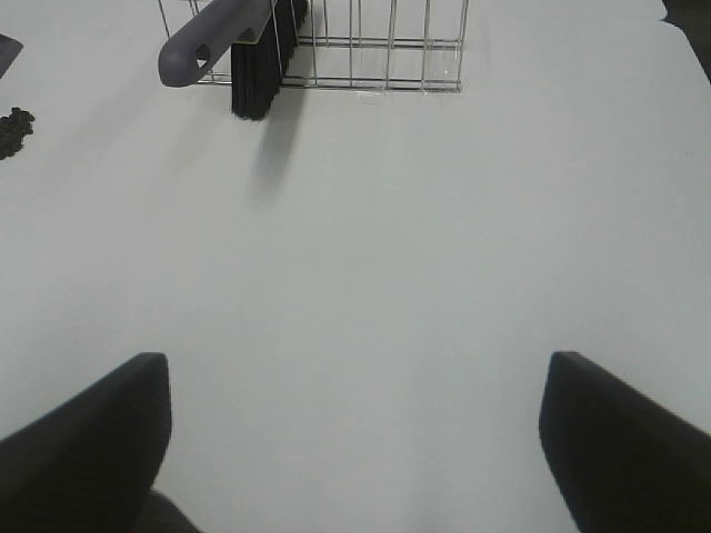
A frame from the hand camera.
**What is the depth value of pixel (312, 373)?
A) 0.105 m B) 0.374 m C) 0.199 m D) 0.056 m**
B) 0.374 m

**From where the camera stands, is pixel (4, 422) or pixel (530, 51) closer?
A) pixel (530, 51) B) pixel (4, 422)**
B) pixel (4, 422)

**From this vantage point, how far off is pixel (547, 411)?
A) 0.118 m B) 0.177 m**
A) 0.118 m

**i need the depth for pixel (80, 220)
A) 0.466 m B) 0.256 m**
A) 0.466 m

